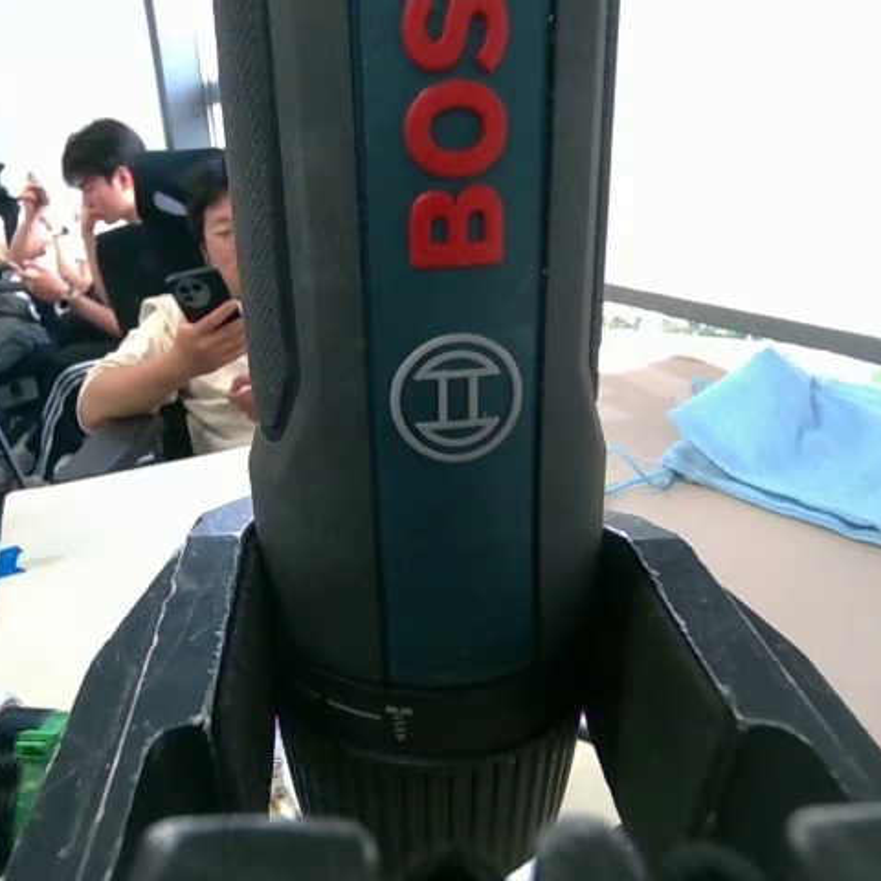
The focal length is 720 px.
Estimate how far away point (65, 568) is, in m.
0.512
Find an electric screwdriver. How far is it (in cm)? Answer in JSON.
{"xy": [419, 142], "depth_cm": 5.7}
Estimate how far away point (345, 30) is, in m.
0.057
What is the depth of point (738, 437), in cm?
56.6
